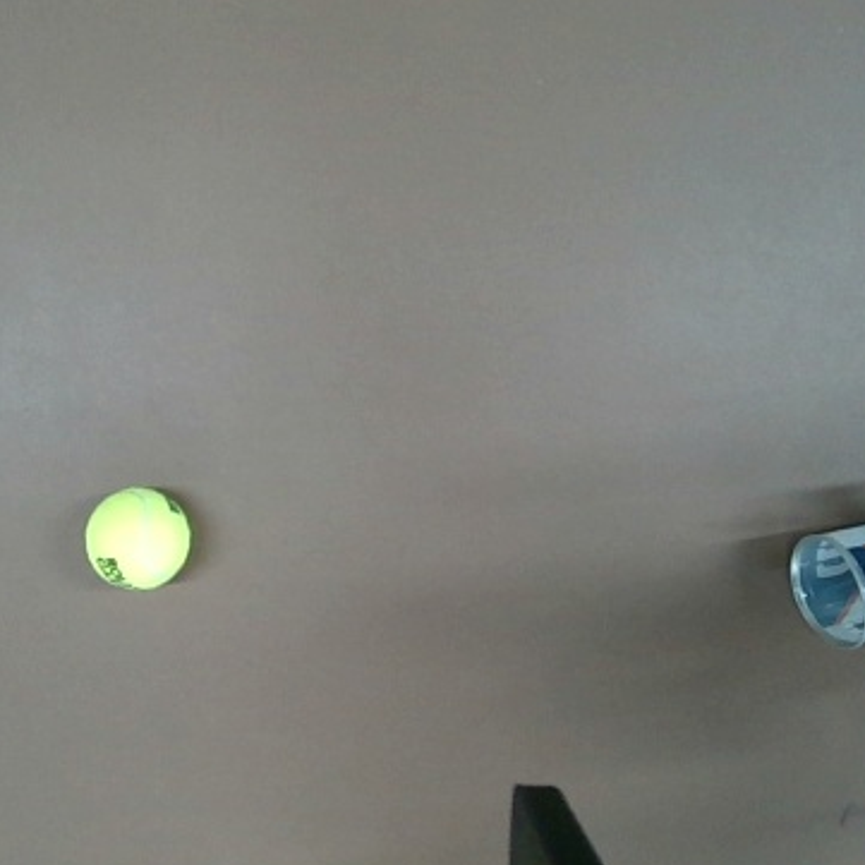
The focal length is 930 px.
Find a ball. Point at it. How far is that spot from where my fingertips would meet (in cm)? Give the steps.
Where the fingertips would meet: at (236, 838), depth ≈ 16.4 cm
Ball: at (135, 535), depth ≈ 59.5 cm
Ahead = object depth − fingertip depth = 59.5 − 16.4 = 43.1 cm
Right of the fingertips ≈ -9.2 cm
Down from the fingertips ≈ -3.1 cm
Distance = √(ahead² + right² + down²) = √(43.1² + (-9.2)² + (-3.1)²) = 44.2 cm
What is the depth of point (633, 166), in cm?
62.8
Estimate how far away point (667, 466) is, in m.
0.645
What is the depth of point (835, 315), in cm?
63.6
